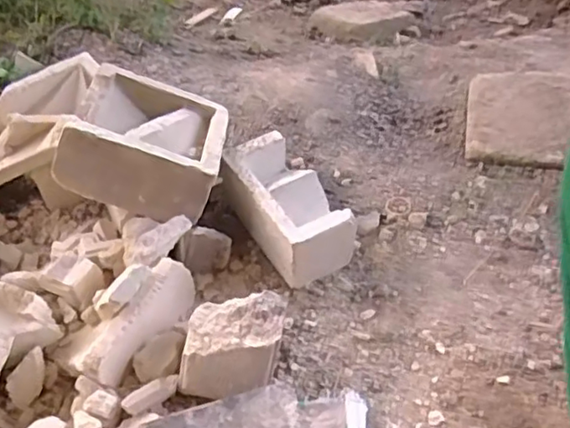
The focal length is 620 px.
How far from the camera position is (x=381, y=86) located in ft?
3.754

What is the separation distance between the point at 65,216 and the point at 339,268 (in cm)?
41.8

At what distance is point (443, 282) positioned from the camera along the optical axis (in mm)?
836

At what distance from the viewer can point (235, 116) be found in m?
1.054

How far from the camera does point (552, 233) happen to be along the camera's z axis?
2.856 feet

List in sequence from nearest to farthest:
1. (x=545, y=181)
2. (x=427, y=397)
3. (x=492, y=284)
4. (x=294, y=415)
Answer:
(x=294, y=415) → (x=427, y=397) → (x=492, y=284) → (x=545, y=181)

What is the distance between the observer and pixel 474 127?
965 mm

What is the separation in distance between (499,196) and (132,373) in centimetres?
56.9

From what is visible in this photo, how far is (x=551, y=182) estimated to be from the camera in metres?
0.914

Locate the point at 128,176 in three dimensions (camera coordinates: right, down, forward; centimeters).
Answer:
(-19.9, -4.8, 79.2)

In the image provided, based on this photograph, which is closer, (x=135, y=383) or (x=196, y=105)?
(x=135, y=383)

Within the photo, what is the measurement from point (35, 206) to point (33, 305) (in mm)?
283

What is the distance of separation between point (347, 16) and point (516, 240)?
814 millimetres

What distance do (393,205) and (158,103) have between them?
0.378 metres

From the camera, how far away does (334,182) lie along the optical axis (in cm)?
96.0

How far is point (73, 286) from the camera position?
77.9cm

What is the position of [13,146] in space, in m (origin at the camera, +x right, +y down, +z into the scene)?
(-0.402, -0.100, 0.921)

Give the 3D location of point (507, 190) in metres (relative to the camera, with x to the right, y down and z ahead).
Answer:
(0.330, -0.036, 0.918)

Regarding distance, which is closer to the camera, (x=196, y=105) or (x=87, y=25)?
(x=196, y=105)

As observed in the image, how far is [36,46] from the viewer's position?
1.138 metres

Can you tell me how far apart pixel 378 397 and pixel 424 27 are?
1.089m

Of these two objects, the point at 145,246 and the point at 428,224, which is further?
the point at 428,224

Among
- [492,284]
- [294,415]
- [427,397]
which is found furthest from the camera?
[492,284]
